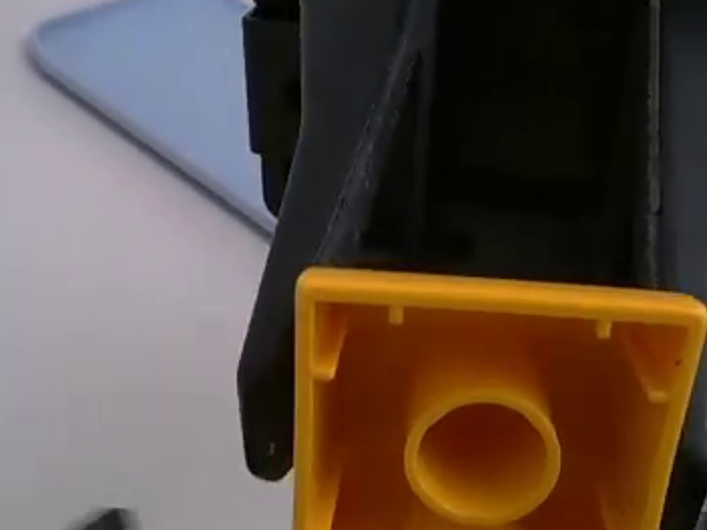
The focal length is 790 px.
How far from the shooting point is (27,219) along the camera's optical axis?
41.1cm

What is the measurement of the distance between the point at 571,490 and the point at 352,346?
26mm

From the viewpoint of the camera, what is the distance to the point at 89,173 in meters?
0.46

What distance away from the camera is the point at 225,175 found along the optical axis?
0.52 meters

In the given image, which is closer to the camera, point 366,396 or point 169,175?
point 366,396

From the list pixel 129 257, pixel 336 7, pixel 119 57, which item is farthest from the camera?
pixel 119 57

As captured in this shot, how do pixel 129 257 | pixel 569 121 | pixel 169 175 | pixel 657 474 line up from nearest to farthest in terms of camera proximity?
pixel 657 474 → pixel 569 121 → pixel 129 257 → pixel 169 175

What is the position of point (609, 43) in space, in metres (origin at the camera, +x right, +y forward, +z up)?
(0.040, 0.121, 0.035)

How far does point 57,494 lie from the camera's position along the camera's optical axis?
0.32 m

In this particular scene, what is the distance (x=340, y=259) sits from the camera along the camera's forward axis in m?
0.08

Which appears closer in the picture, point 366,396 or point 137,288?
point 366,396

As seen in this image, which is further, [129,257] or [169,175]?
[169,175]

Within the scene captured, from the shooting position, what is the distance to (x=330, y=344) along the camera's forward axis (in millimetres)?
66

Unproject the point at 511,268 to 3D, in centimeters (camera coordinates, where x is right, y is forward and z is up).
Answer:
(2.7, 13.2, -0.1)

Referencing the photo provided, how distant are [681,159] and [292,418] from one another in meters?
0.05

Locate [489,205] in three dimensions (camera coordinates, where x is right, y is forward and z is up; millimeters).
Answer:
(24, 138, 10)

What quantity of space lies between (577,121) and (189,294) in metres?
0.34

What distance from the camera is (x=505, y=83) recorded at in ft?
0.41

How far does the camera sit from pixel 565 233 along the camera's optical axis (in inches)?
5.31

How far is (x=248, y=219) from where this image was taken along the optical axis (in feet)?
1.70
